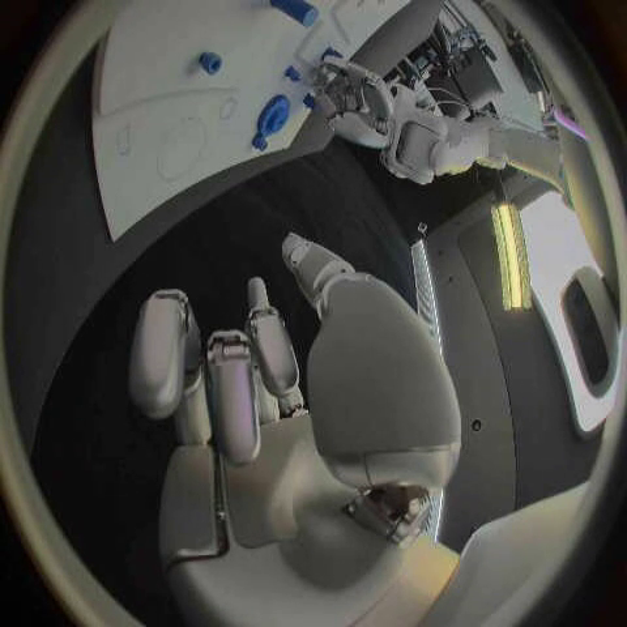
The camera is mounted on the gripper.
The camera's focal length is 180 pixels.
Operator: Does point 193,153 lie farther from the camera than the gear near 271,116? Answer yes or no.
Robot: No
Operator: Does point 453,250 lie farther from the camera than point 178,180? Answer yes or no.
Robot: Yes
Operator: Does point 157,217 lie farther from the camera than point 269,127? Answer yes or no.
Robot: No
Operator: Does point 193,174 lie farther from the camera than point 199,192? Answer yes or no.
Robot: No
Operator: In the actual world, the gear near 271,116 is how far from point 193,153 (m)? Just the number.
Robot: 0.12
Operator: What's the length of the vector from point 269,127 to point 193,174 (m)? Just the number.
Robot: 0.13
